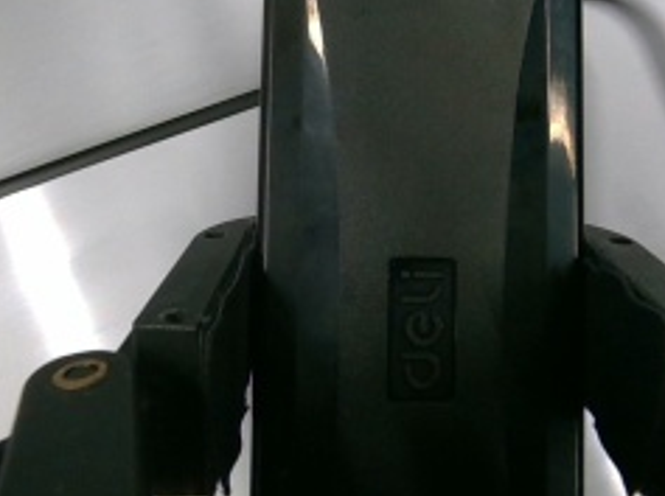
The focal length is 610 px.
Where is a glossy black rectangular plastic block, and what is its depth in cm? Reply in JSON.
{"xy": [416, 379], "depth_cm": 7.7}
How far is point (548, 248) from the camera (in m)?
0.08
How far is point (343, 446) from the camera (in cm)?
7.6
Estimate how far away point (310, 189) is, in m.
0.08
